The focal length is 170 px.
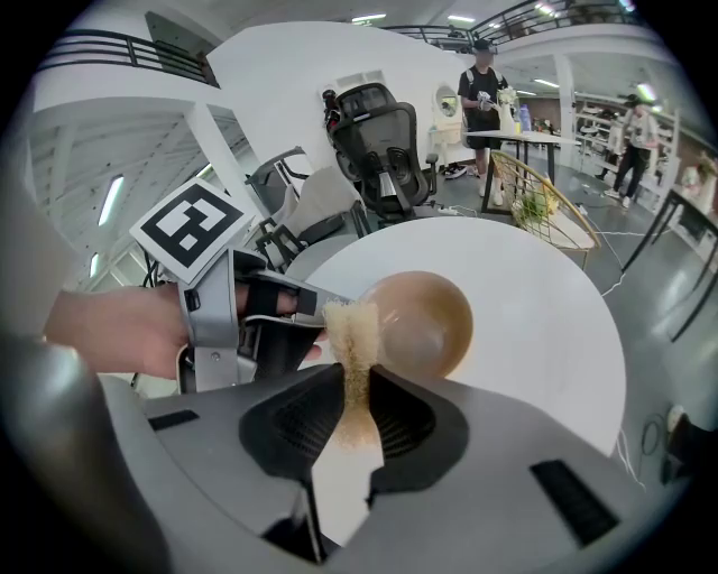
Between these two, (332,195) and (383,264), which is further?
(332,195)

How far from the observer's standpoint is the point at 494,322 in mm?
163

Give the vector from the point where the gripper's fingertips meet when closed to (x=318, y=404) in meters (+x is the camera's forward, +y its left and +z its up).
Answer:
(-0.028, 0.016, -0.013)

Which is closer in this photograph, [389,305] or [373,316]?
[373,316]

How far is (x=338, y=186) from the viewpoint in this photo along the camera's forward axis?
82.7 centimetres

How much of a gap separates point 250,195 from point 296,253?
1.708 meters

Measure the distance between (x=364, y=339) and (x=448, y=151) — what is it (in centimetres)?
351.3

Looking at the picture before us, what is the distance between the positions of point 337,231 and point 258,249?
1.227 meters

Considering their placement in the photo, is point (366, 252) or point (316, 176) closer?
point (366, 252)

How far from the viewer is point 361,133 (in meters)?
0.785

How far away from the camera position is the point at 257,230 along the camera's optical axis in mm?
1910

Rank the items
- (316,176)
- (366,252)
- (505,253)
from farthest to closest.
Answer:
(316,176) > (366,252) > (505,253)

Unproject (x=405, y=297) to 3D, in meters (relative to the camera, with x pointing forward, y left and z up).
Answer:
(0.182, -0.051, -0.016)

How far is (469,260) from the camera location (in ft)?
0.746

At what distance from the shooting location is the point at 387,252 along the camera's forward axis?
0.303 meters

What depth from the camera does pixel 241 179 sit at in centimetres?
176.5

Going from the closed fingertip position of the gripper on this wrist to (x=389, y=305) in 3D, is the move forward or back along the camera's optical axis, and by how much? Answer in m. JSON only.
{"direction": "forward", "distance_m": 0.079}

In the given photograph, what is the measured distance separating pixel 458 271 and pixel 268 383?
251 mm

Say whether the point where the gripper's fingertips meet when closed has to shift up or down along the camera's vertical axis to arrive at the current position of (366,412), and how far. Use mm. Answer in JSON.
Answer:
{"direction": "down", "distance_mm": 39}

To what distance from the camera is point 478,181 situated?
1936 millimetres

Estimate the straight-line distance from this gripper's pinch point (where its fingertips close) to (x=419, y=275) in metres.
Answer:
0.114

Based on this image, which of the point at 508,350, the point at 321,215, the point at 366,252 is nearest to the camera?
the point at 508,350

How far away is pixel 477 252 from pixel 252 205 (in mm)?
2578

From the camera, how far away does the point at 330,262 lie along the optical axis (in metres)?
0.341

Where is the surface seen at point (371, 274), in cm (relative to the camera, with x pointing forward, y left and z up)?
(28.3, -2.0, 1.5)

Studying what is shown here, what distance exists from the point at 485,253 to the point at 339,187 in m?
0.817

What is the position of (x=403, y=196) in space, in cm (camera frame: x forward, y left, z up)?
(101.5, -28.4, 56.4)
